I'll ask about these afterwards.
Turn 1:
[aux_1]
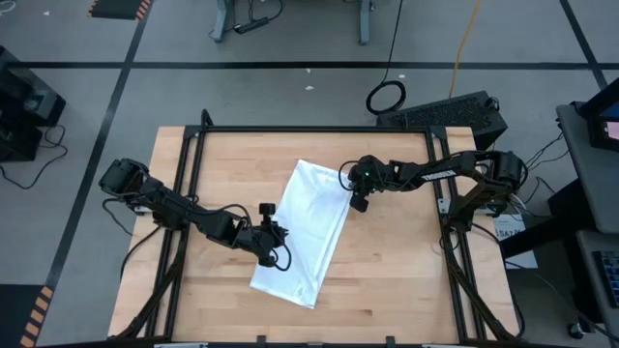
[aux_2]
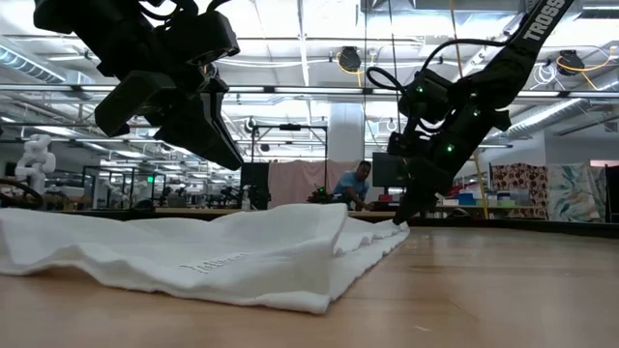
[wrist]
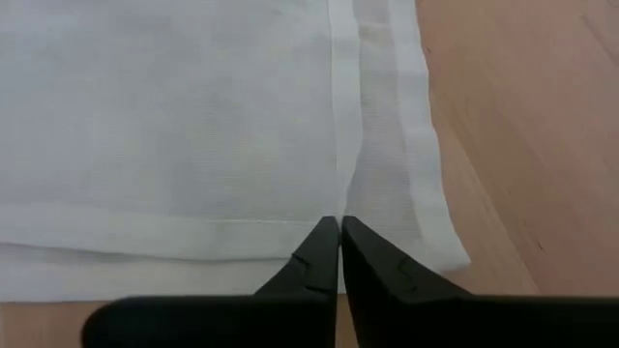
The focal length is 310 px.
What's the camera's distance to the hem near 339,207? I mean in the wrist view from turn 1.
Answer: 13.0 cm
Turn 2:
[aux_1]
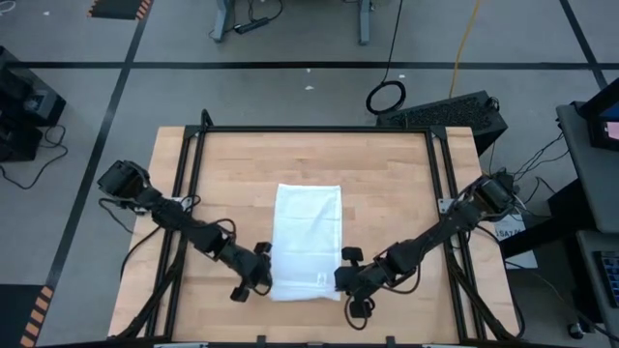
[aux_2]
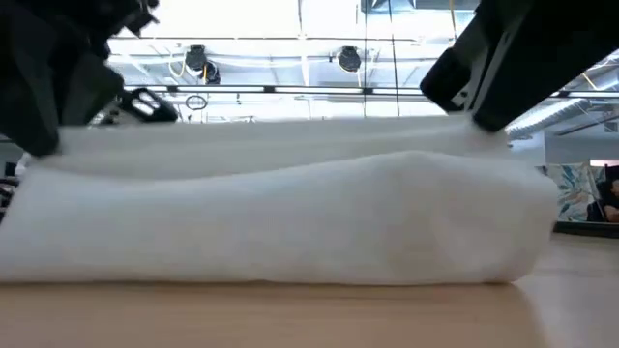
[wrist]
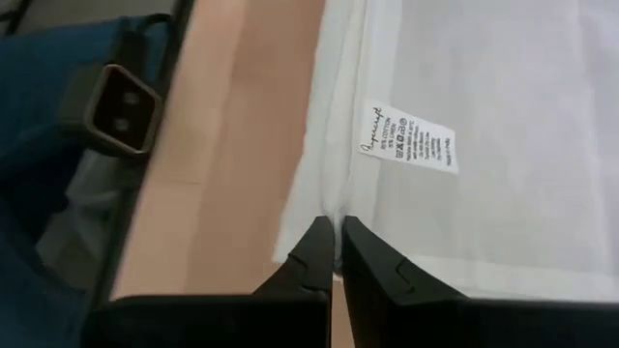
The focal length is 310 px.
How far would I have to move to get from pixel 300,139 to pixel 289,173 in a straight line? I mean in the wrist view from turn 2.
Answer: 2.3 cm
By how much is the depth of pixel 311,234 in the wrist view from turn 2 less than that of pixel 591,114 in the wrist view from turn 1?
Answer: 6.2 cm
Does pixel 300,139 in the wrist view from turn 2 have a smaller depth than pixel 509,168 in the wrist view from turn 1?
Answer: no
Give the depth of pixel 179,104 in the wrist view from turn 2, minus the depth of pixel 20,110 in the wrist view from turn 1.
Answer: 8.6 cm
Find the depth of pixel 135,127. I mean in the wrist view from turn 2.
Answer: 18.8 cm
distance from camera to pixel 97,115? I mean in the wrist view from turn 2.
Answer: 16.5 cm
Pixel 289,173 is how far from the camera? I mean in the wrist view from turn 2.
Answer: 19.1 cm
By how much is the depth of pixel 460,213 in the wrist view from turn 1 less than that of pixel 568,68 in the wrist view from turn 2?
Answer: 5.3 cm
